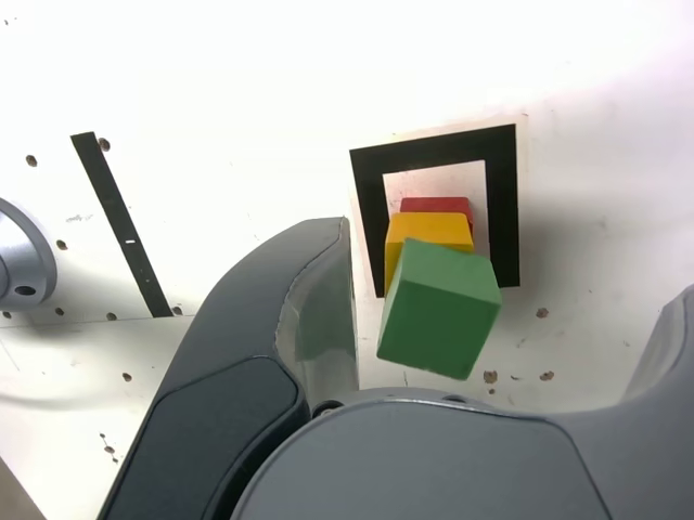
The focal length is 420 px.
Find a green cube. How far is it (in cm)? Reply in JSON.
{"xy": [441, 308], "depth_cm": 16.8}
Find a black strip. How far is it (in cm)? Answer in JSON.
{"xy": [85, 143], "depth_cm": 29.1}
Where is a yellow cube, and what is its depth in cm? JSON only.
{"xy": [447, 230], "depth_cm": 20.7}
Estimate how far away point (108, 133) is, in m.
0.285
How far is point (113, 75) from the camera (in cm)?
26.7
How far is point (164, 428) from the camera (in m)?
0.067
